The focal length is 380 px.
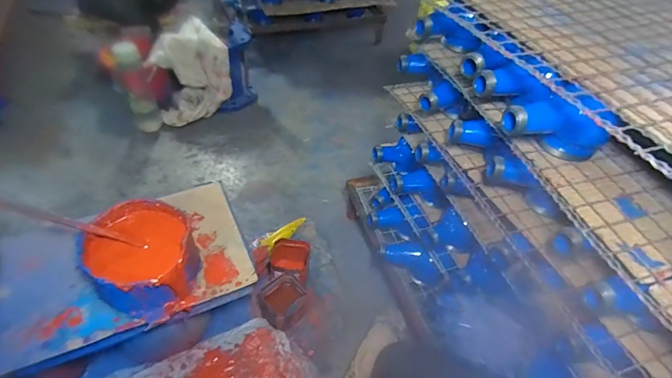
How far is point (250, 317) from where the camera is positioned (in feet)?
2.813

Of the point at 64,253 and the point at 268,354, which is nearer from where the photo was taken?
the point at 64,253

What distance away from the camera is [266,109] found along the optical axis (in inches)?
53.12

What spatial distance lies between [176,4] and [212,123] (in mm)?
529

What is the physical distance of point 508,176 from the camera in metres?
0.581

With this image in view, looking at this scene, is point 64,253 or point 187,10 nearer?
point 64,253

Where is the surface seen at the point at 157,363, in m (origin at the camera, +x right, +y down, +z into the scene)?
(-0.349, 0.342, 0.747)

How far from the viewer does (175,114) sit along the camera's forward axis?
4.106 ft

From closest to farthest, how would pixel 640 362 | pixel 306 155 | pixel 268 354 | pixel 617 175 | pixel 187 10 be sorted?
pixel 640 362, pixel 617 175, pixel 268 354, pixel 306 155, pixel 187 10

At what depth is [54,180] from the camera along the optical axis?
3.665ft

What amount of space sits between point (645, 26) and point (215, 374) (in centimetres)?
98.5

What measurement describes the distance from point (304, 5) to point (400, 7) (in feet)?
1.486

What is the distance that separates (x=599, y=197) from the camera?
0.505 m

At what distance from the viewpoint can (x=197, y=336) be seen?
786 mm

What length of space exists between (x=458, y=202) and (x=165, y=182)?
0.827 m

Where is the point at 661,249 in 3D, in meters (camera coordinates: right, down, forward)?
(0.386, 0.071, 0.455)

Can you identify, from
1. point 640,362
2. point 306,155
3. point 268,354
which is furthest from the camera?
point 306,155

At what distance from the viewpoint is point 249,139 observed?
4.136ft

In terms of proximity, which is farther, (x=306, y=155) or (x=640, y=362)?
(x=306, y=155)

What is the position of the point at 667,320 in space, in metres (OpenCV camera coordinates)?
(0.337, 0.134, 0.389)

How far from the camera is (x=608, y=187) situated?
51.7cm

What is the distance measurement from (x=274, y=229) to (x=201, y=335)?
0.321m

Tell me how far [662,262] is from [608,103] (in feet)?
0.638
